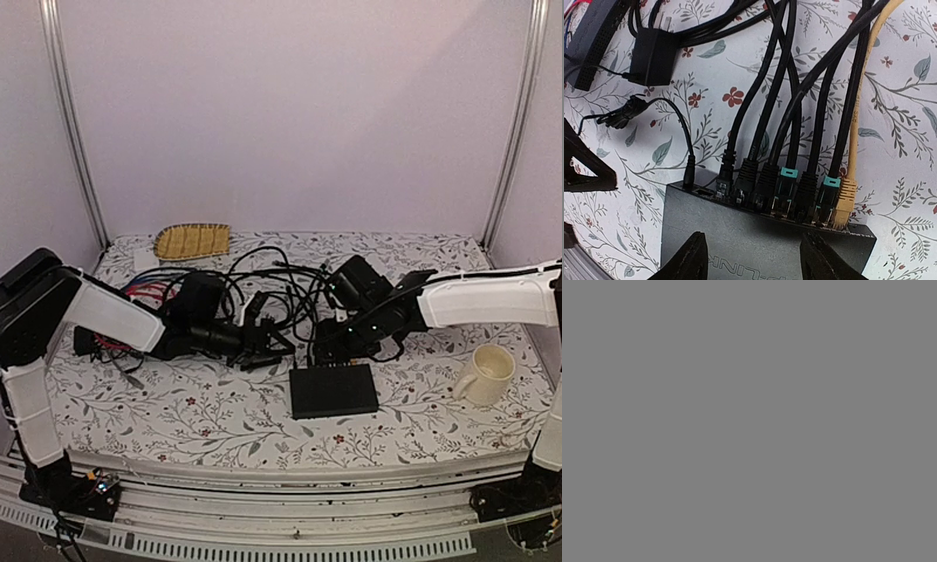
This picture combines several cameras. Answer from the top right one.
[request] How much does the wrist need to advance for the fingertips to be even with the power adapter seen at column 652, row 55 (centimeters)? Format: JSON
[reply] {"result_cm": 9.1}
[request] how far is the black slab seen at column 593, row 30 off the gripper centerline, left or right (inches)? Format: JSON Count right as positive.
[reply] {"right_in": -8.6}
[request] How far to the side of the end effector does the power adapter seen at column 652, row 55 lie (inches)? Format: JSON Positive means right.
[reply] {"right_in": -3.2}
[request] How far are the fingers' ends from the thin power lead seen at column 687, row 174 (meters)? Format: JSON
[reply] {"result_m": 0.076}
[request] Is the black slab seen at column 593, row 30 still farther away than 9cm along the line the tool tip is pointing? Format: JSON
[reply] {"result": true}
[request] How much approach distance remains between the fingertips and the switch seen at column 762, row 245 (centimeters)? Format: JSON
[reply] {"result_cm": 1.8}
